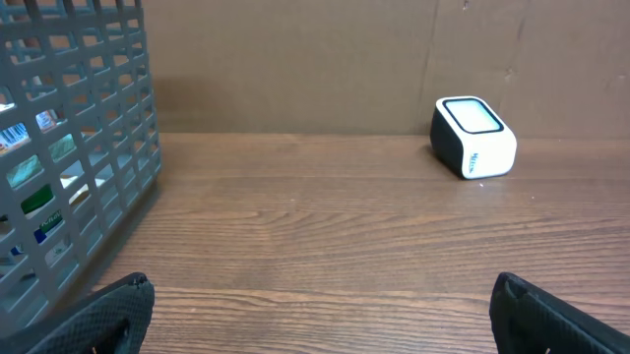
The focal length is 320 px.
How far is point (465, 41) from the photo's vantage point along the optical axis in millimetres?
535

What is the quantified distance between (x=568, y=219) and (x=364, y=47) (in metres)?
0.392

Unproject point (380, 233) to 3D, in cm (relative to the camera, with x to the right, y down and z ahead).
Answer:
(7.5, 6.5, 37.1)

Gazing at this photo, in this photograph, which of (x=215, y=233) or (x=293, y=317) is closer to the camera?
(x=293, y=317)

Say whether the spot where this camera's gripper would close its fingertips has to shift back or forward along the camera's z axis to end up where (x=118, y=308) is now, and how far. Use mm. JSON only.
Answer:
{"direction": "back", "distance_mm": 17}

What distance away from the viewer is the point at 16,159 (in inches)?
7.71

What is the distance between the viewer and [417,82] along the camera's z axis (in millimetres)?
573

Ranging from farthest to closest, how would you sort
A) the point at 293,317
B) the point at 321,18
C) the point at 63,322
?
1. the point at 321,18
2. the point at 293,317
3. the point at 63,322

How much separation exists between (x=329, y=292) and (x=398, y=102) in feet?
1.348

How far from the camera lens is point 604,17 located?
19.90 inches

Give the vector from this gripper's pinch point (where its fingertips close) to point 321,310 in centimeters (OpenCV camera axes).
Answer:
(0.6, 8.3, 18.7)

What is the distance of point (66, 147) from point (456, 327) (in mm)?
346

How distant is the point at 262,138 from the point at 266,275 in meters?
0.340

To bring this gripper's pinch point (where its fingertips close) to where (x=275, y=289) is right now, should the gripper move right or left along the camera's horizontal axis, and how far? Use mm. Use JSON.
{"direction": "left", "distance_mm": 38}

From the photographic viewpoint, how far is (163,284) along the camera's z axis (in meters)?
0.306

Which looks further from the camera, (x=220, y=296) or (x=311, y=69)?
(x=311, y=69)

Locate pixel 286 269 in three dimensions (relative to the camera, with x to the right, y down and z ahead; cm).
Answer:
(-2.9, 9.3, 32.3)

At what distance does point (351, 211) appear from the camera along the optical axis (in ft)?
1.337

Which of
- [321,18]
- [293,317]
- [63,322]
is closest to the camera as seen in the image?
[63,322]

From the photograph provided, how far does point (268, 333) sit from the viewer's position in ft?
0.861

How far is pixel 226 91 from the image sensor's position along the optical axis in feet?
1.985

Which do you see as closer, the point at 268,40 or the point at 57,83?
the point at 57,83

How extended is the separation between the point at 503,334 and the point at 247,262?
28.1 cm

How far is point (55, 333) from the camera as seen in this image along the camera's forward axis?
0.060 metres

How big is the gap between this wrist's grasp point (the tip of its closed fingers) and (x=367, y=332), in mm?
198

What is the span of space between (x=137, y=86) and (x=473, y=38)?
51.3cm

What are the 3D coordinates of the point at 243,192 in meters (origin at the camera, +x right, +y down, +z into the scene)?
(-0.101, 0.020, 0.446)
